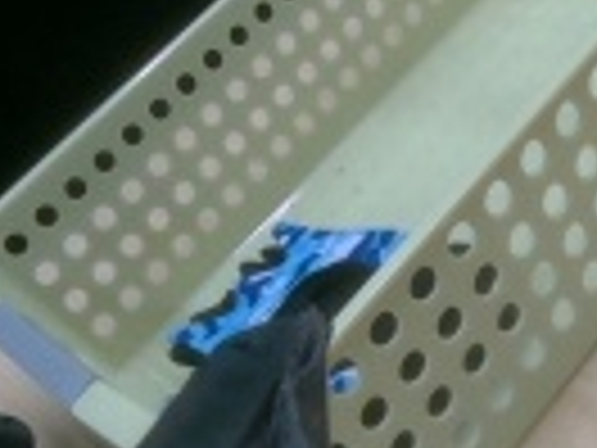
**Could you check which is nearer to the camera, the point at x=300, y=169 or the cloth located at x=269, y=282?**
The cloth located at x=269, y=282.

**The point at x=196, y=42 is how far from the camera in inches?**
Roughly 16.2 inches.

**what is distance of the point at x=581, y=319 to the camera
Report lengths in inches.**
Roughly 10.7 inches.

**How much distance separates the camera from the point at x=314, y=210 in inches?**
Roughly 16.7 inches.

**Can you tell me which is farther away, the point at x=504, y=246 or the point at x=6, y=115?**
The point at x=6, y=115.

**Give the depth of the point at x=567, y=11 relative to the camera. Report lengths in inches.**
Roughly 16.8 inches.

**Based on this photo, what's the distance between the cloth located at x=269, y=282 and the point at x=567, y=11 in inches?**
Roughly 7.3 inches.

